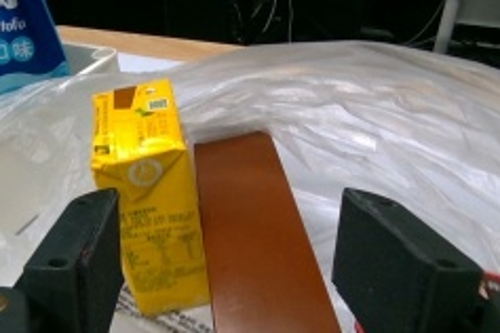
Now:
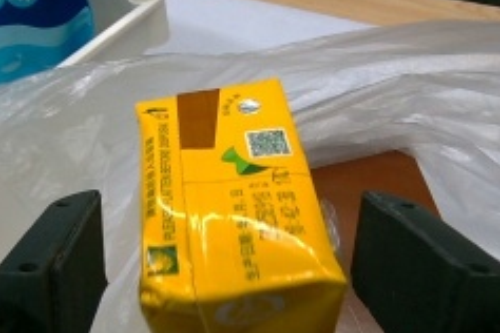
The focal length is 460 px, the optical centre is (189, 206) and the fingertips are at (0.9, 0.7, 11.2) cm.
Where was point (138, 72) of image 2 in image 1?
[94, 82]
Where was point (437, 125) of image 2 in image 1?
[275, 111]
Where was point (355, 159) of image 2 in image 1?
[235, 136]
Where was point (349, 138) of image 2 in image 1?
[224, 121]
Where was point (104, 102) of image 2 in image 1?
[75, 103]
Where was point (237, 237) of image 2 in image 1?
[137, 137]
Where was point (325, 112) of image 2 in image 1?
[207, 105]
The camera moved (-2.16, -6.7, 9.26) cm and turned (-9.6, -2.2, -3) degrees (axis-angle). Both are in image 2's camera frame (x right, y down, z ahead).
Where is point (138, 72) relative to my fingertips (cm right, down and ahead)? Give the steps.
In image 1: (94, 82)
Lens distortion: small
Without the rotation = (94, 82) rotated by (9.6, 2.2, 3) degrees = (116, -9)
Shift in y = -9 − 72 = -81 px
Pixels from centre = -9 − 206 = -215 px
Depth = (focal length × move down − pixels from centre × move ahead) ÷ shift = (460 × (-6.7) − (-215) × 9.26) ÷ (-81) = (-3082 − (-1990.9)) ÷ (-81) = -1091.1 ÷ (-81) = 13.5 cm
Right of the camera = (x − centre x) × depth ÷ focal length = (138 − 189) × 13.5 ÷ 460 = -1.5 cm
Down from the camera = (y − centre y) × depth ÷ focal length = (72 − 206) × 13.5 ÷ 460 = -3.9 cm
Offset = (right, down, depth) − fingertips = (-1.5, -3.9, 13.5) − (0.9, 0.7, 11.2) = (-2.4, -4.6, 2.3) cm
Between the fingers? no
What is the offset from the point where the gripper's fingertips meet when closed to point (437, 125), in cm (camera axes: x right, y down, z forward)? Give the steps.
In image 1: (275, 111)
Lens distortion: small
Without the rotation = (275, 111) rotated by (9.6, 2.2, 3) degrees = (306, 31)
Shift in x = 306 − 437 = -131 px
Pixels from centre = 306 − 189 = 117 px
Depth = (focal length × move right − pixels from centre × move ahead) ÷ shift = (460 × (-2.16) − 117 × 9.26) ÷ (-131) = (-993.6 − 1083.42) ÷ (-131) = -2077.02 ÷ (-131) = 15.9 cm
Right of the camera = (x − centre x) × depth ÷ focal length = (437 − 189) × 15.9 ÷ 460 = 8.6 cm
Down from the camera = (y − centre y) × depth ÷ focal length = (125 − 206) × 15.9 ÷ 460 = -2.8 cm
Offset = (right, down, depth) − fingertips = (8.6, -2.8, 15.9) − (0.9, 0.7, 11.2) = (7.7, -3.5, 4.7) cm
Between the fingers? no
